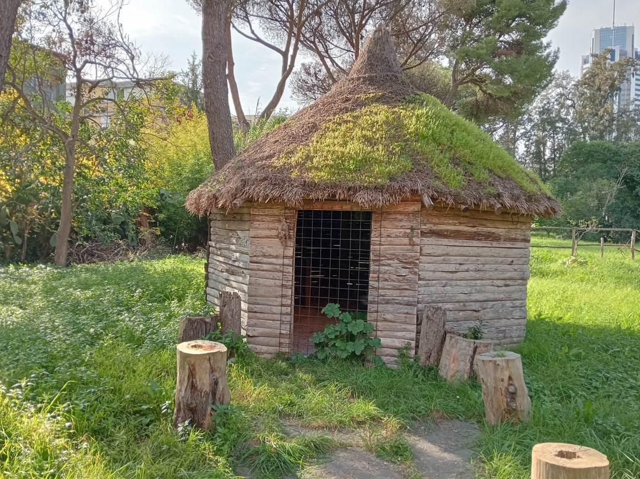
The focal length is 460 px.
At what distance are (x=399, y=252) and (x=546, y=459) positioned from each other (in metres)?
3.68

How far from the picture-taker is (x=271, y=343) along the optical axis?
620 cm

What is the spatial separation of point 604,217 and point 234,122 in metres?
22.8

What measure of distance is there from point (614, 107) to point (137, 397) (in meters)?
44.2

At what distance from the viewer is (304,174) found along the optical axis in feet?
19.9

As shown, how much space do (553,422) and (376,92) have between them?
5.47 metres

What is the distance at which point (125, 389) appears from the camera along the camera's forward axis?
4.34m

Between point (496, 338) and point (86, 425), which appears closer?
point (86, 425)

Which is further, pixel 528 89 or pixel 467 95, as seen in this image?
pixel 467 95

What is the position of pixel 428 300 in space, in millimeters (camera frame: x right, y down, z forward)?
(1447, 816, 6066)

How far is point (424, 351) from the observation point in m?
5.69

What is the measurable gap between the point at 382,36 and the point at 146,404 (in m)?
7.07

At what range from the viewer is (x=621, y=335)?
24.8ft

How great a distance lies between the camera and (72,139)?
12.6 m

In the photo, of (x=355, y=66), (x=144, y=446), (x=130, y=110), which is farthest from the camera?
(x=130, y=110)

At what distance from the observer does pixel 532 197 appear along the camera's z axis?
661 centimetres

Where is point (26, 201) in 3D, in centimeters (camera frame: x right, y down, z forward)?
(-928, -121, 1441)

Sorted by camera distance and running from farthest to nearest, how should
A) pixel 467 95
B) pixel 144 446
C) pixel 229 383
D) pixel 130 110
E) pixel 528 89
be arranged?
pixel 467 95 > pixel 528 89 > pixel 130 110 > pixel 229 383 > pixel 144 446

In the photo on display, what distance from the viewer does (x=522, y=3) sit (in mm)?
15164

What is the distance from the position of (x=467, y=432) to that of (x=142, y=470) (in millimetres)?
2935

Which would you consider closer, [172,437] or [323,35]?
[172,437]

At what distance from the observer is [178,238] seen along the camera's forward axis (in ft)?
62.3

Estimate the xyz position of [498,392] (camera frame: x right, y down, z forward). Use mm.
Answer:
(1676, 1442, 4289)
